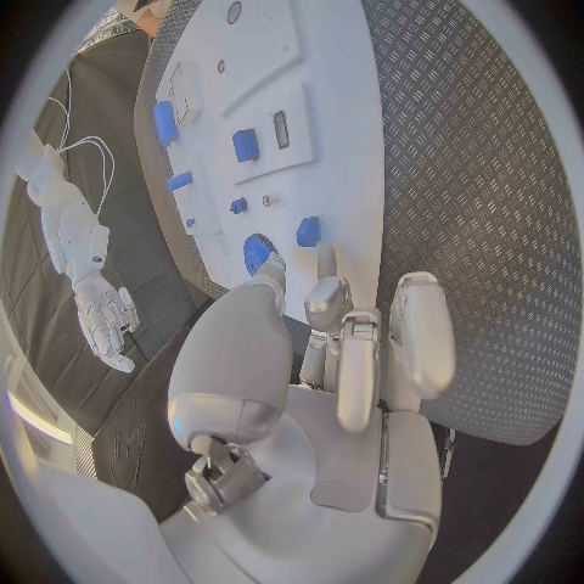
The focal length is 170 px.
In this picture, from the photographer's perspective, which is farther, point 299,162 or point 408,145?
point 299,162

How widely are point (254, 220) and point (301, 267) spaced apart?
0.252 feet

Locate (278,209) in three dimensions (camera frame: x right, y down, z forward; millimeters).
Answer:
(-18, -74, 170)

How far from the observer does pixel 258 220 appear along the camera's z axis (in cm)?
19.6

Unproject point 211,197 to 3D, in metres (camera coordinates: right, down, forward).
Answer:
(-0.130, -0.121, 0.222)

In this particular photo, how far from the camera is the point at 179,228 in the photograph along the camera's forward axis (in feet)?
1.295

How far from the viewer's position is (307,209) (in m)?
0.149

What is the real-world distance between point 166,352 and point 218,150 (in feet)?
4.298

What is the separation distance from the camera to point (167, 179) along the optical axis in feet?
0.996

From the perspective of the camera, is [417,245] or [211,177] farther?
[211,177]

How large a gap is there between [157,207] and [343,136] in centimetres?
67.3

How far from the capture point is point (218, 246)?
0.294 m

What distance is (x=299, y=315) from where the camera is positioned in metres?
0.245

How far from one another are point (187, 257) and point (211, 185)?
32.9cm

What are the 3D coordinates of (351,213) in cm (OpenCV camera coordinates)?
(4.7, -5.4, 12.7)

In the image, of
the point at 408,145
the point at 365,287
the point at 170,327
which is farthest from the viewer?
the point at 170,327

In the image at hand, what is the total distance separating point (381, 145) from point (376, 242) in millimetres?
63

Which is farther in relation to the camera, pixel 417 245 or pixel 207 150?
pixel 207 150

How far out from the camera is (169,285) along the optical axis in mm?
1067

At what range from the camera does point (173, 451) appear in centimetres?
51.3

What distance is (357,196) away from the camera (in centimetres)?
11.5

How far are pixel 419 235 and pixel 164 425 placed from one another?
1.084m

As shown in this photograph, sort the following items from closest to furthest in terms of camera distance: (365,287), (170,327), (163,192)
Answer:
(365,287) < (163,192) < (170,327)
